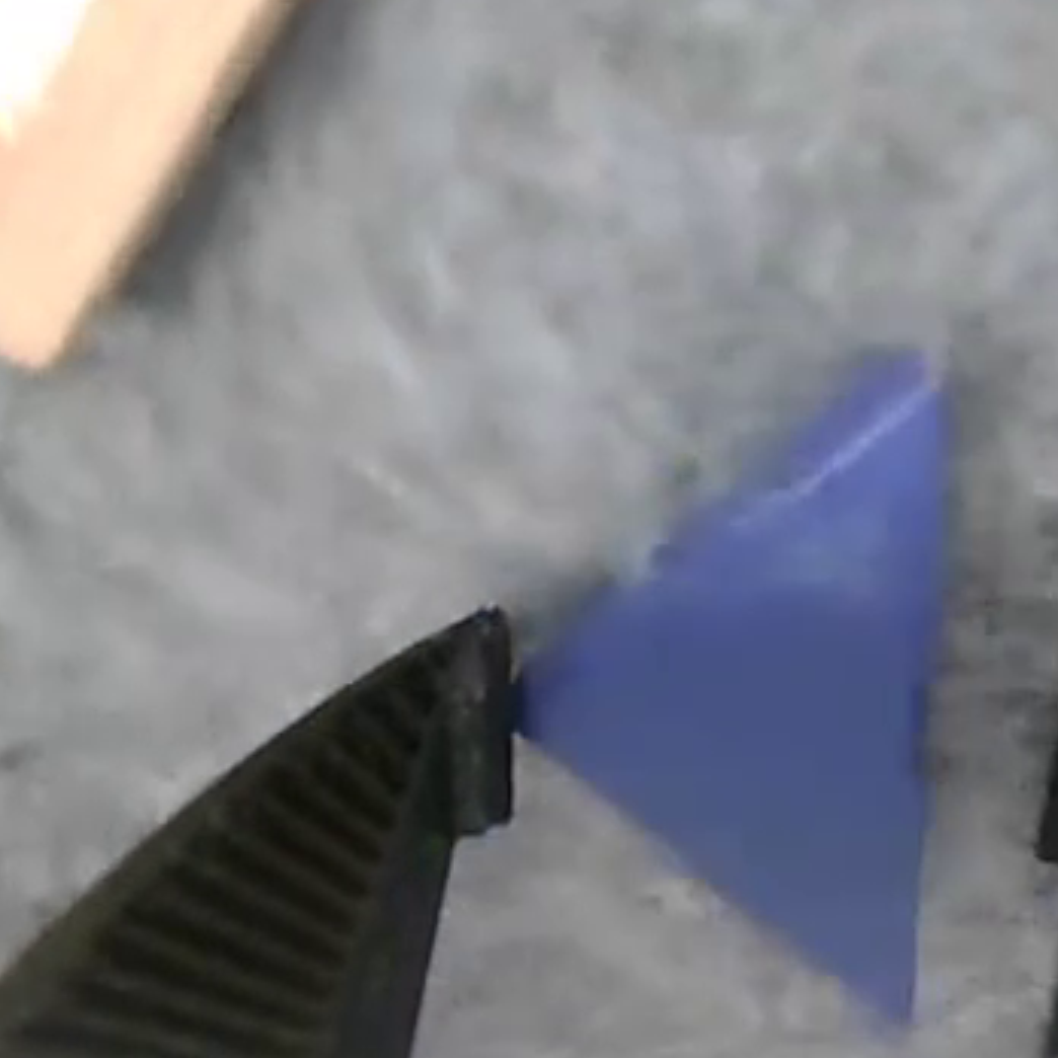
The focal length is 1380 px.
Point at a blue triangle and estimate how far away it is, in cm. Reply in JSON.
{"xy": [813, 627], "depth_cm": 10.3}
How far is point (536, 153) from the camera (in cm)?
9.5
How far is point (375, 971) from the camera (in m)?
0.092
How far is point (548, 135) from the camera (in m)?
0.094
